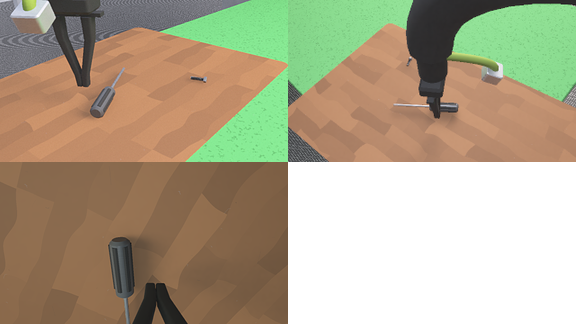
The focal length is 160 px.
### distance from camera to the surface at [83, 320], in millimeters? Answer in JSON.
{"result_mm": 210}

### Check whether the distance from the camera to the screwdriver at [122, 270] exceeds 100 mm. Answer in JSON.
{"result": true}

### Please determine how far apart the surface at [83, 320] and the screwdriver at [122, 270] are. (Unit: millimeters) Answer in JSON.
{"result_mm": 110}

### Hey, which is nearer the camera, the surface at [86, 281] or the surface at [261, 202]? Answer in JSON.
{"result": "surface at [261, 202]"}

### The surface at [75, 295] or the surface at [209, 235], which one's closer? Answer in JSON.
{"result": "surface at [209, 235]"}

